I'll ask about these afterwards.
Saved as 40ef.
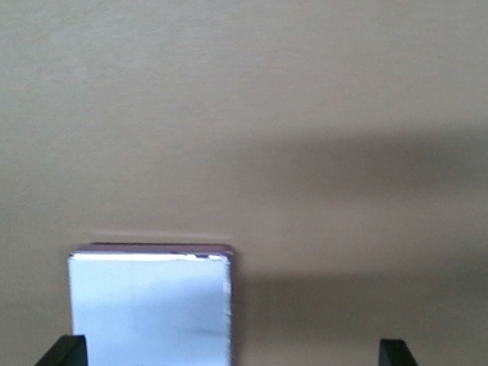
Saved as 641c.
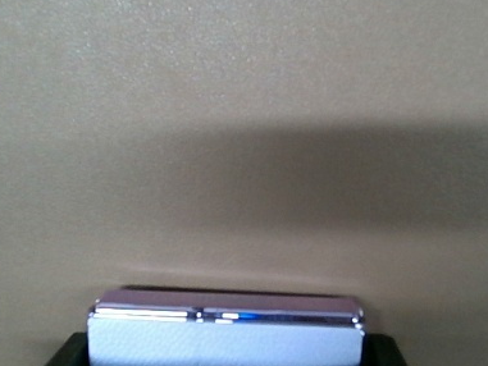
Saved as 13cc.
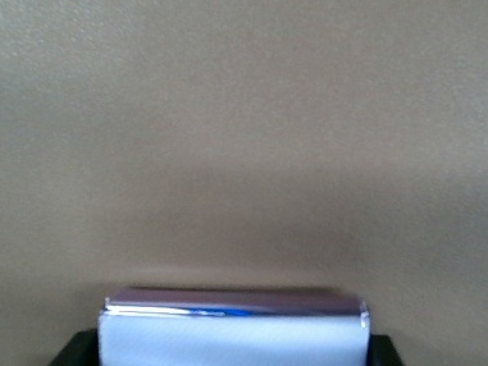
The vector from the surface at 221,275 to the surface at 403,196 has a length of 59mm.
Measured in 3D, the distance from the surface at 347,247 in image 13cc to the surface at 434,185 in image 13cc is 32mm.
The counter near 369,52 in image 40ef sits 218mm from the camera.
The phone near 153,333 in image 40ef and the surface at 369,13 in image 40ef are 181mm apart.
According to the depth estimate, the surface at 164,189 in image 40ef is 241mm from the camera.
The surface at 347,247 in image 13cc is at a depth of 147mm.
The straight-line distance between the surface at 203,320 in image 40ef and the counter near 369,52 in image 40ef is 147mm.
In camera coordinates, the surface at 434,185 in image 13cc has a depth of 144mm.
